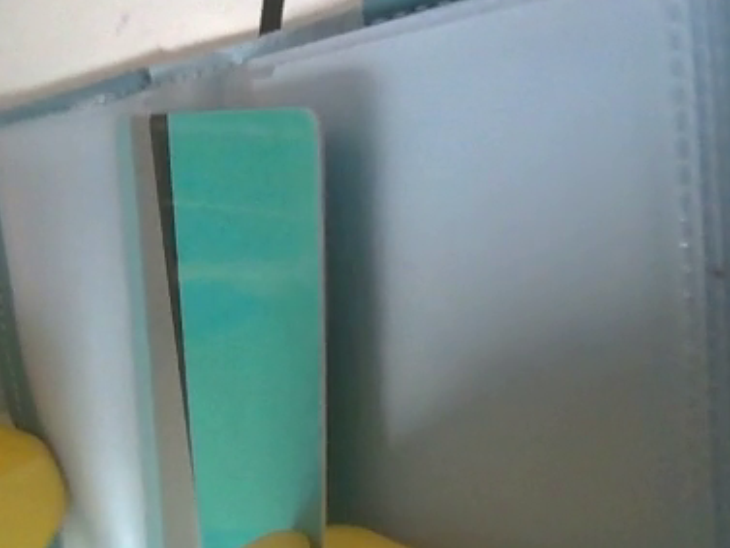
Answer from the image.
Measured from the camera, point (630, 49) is 73 mm away.
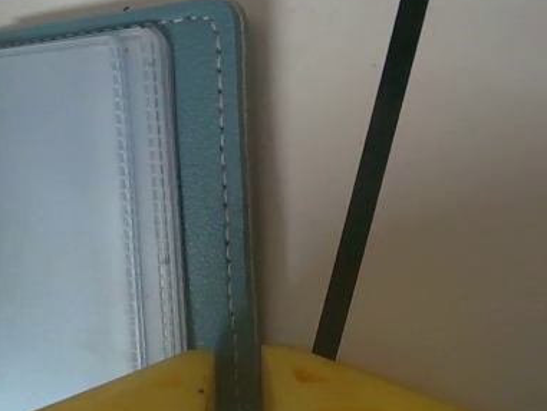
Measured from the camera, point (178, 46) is 87 mm away.
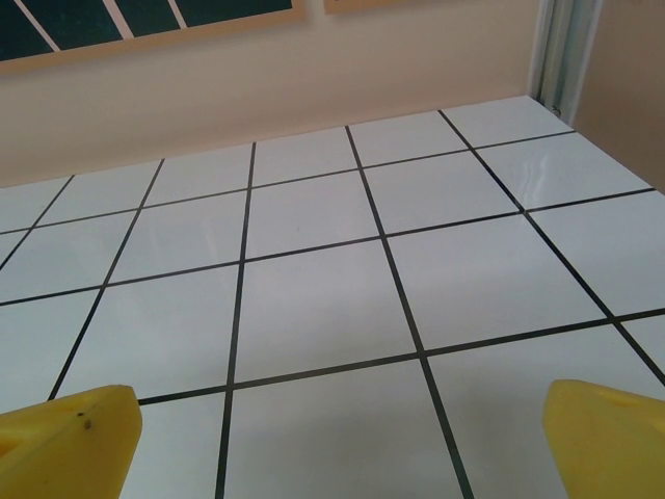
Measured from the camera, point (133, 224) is 346 mm away.
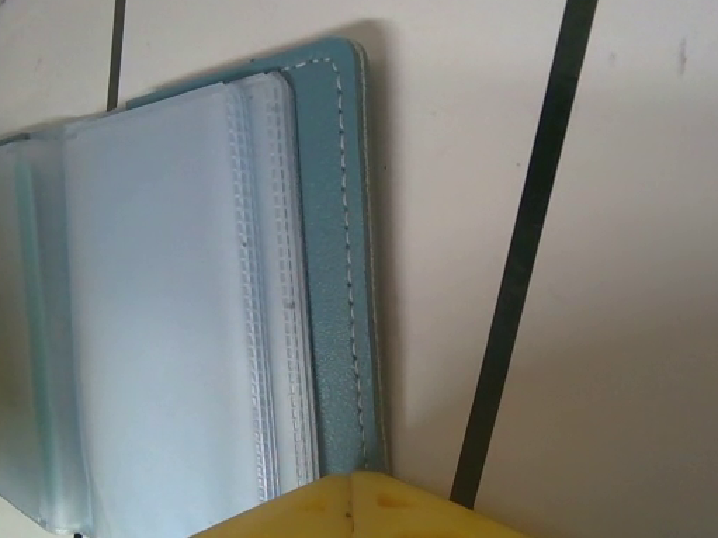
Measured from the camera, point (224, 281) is 99 mm away.
